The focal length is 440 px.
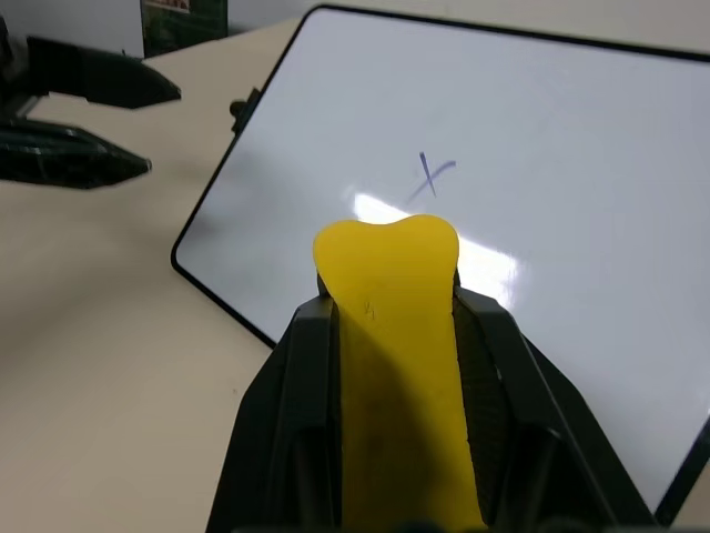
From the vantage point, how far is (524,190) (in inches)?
7.90

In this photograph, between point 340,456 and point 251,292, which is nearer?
point 340,456

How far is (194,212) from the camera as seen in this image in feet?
0.94

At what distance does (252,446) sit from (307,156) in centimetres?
22.1

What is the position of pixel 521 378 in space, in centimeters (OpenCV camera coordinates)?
(2.6, 1.7, 6.6)

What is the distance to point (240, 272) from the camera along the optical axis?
0.854 feet

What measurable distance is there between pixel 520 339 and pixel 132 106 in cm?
25.6

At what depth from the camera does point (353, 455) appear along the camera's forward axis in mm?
83

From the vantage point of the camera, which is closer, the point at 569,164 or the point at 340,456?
the point at 340,456

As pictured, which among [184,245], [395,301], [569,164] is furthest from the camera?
[184,245]

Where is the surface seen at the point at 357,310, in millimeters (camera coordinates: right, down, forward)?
(2, 10, 95)

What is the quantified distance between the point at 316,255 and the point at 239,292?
0.17 meters

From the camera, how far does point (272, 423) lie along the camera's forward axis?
0.207 ft

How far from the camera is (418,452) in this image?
3.26 inches

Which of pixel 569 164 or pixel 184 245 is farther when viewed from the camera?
pixel 184 245

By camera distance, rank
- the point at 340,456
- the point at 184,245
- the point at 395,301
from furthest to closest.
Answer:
the point at 184,245 → the point at 395,301 → the point at 340,456

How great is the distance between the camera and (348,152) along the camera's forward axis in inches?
9.83

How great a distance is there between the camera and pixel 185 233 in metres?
0.29

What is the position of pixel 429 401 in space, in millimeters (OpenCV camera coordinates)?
(16, 27, 86)

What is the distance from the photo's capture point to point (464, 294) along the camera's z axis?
3.68 inches

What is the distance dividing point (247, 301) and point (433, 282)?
17.3 cm

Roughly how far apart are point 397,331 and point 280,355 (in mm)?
28
